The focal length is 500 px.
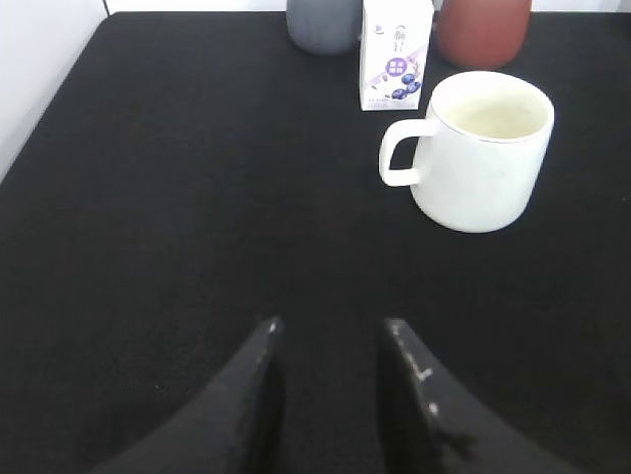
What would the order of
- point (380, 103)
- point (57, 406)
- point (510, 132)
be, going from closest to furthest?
point (57, 406) < point (510, 132) < point (380, 103)

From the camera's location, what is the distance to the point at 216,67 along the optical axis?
0.524m

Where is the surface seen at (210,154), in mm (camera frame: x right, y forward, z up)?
(-90, 430, 71)

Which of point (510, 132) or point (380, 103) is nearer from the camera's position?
point (510, 132)

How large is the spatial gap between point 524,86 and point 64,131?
1.272ft

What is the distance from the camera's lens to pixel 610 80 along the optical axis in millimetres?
505

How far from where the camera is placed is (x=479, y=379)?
0.297m

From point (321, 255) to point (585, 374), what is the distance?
17.7cm

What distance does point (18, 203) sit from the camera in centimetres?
39.1

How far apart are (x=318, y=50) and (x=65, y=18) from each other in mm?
277

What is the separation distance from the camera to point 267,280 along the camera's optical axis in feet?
1.125

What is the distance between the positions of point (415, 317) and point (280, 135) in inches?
8.30

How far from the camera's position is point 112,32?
1.872ft

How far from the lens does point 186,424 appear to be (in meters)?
0.074

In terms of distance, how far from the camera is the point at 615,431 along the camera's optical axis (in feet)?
0.913

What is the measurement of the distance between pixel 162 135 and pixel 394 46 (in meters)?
0.218

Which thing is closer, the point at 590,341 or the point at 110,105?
the point at 590,341

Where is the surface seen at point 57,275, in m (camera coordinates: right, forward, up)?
(-0.175, 0.347, -0.026)

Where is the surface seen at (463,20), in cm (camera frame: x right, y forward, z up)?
(14.5, 49.0, 21.2)

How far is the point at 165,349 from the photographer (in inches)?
12.23

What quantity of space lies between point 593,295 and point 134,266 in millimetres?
309

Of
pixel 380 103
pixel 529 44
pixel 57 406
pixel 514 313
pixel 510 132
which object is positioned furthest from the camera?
pixel 529 44

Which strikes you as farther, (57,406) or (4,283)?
(4,283)
